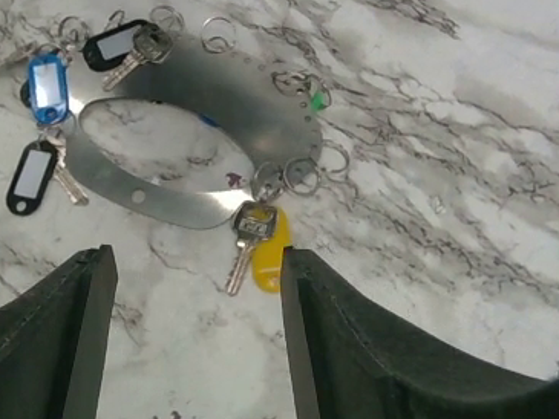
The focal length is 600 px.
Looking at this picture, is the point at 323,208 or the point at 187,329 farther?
the point at 323,208

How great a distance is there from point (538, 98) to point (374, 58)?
0.099 metres

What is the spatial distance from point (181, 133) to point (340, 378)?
0.290 m

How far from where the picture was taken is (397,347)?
0.281 feet

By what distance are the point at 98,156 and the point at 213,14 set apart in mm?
124

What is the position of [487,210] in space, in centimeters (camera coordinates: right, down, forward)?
(11.4, 0.0, 34.5)

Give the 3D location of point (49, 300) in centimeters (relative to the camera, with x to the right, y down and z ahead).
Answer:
(-4.1, 1.6, 10.3)

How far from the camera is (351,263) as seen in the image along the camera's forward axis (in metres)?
0.332

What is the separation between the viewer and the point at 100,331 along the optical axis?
0.435 ft

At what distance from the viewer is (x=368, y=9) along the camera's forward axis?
0.395 m

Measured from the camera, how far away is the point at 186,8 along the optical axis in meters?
0.393

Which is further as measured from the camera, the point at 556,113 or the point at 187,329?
the point at 556,113

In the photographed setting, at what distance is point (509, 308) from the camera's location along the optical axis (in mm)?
326

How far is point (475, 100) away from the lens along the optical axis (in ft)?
1.218

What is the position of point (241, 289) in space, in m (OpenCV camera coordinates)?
(-0.021, 0.043, 0.325)

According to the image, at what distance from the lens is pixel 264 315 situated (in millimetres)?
320

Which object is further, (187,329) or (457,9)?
(457,9)

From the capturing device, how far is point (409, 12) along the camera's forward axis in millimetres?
394

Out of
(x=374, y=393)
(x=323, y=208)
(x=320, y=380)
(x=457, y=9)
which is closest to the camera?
(x=374, y=393)

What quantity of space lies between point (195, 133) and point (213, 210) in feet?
0.168

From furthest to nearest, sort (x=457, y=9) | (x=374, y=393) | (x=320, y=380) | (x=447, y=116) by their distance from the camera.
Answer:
(x=457, y=9), (x=447, y=116), (x=320, y=380), (x=374, y=393)

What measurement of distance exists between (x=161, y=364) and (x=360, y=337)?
240mm

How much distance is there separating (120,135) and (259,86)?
90mm
